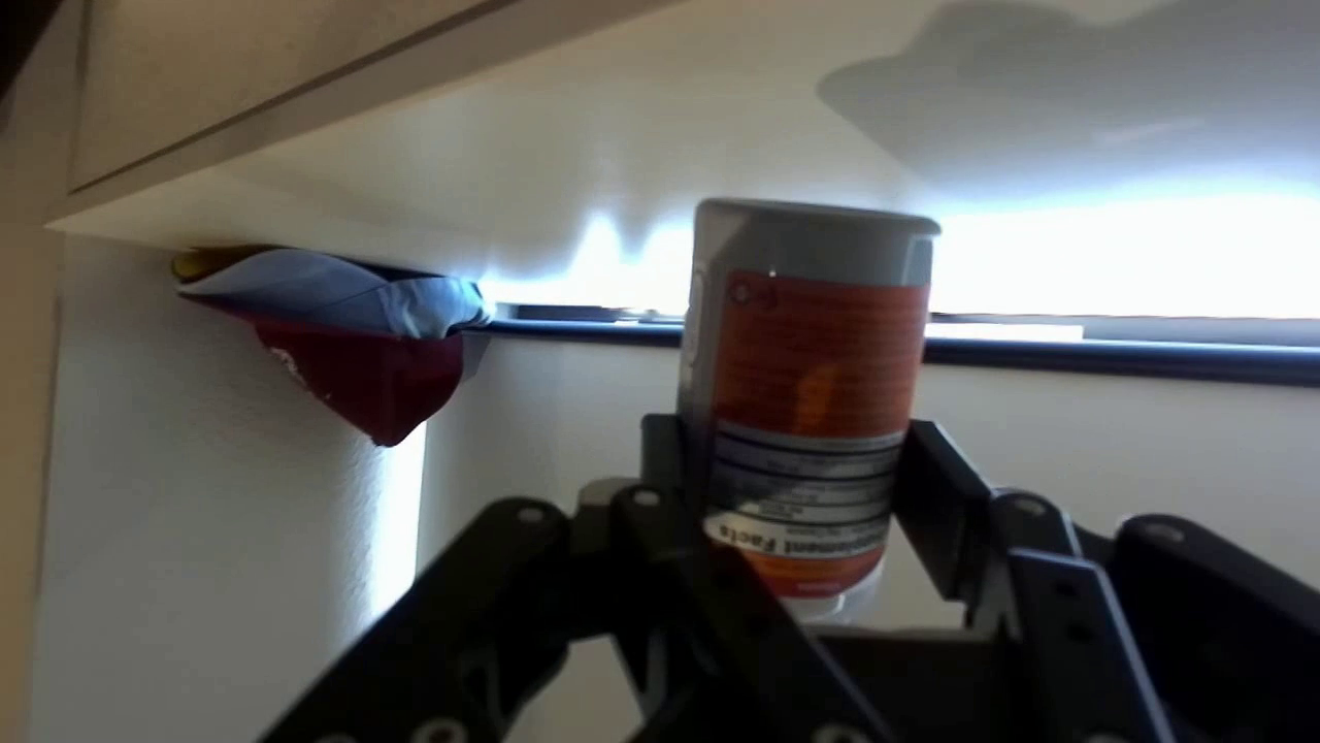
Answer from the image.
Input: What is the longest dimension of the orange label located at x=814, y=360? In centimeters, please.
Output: 6.2 cm
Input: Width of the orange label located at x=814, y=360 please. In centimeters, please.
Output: 3.8 cm
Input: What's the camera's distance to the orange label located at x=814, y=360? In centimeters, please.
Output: 14.2 cm
